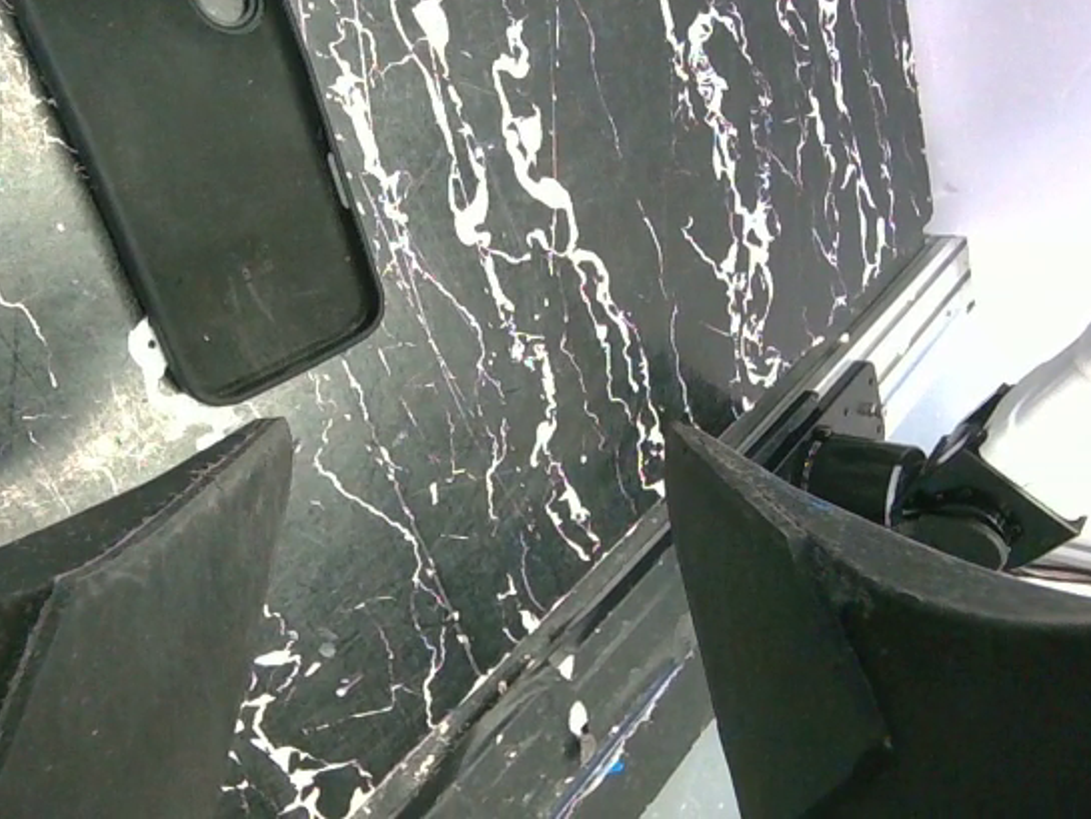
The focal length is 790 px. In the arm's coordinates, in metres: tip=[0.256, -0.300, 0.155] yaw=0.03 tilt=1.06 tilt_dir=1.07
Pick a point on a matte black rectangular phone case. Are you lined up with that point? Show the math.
Matte black rectangular phone case: at (191, 109)
Where the gripper would land if lowered vertically: (204, 394)
Gap right in the picture ≈ -0.005 m
Gap up in the picture ≈ 0.087 m
Picture right, in the arm's axes = (cos(yaw), sin(yaw)) = (cos(0.03), sin(0.03)) = (1.000, 0.030)
Picture up, in the arm's axes = (-sin(yaw), cos(yaw)) = (-0.030, 1.000)
Move = gap right × picture right + gap up × picture up = -0.005 × (1.000, 0.030) + 0.087 × (-0.030, 1.000) = (-0.008, 0.087) m
Goal = tip + move = (0.256, -0.300) + (-0.008, 0.087) = (0.248, -0.213) m
Distance to move = √((-0.008)² + 0.087²) = 0.087 m
Lined up (within 0.02 m)? 0.087 ≥ 0.02, so no
